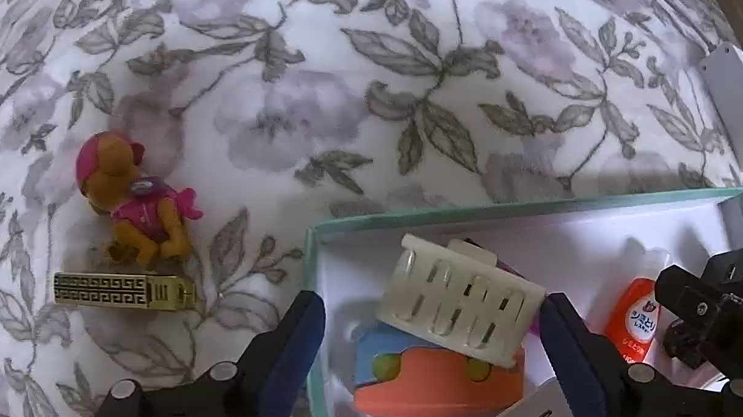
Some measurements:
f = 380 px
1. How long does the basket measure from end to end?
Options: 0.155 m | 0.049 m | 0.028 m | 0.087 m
0.049 m
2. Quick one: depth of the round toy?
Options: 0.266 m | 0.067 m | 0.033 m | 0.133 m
0.133 m
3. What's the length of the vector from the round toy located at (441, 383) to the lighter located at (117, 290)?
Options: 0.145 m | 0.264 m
0.145 m
